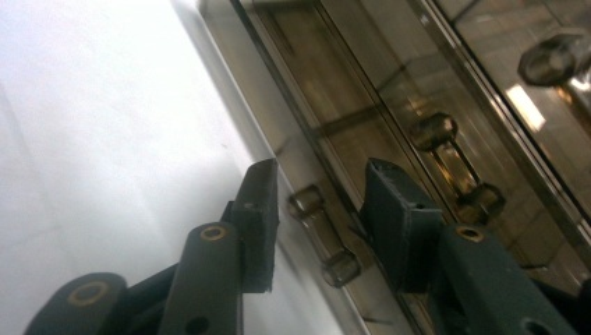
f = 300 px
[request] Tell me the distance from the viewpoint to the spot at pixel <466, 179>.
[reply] 9.0 cm
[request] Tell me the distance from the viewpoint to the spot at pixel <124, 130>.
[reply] 11.0 cm
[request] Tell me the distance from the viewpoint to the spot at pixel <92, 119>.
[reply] 10.8 cm
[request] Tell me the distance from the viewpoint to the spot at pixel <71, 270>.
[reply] 9.1 cm
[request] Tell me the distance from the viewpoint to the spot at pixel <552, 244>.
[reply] 8.0 cm
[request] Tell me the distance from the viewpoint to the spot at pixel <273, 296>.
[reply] 10.9 cm
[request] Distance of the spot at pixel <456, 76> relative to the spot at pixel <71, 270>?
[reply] 12.6 cm
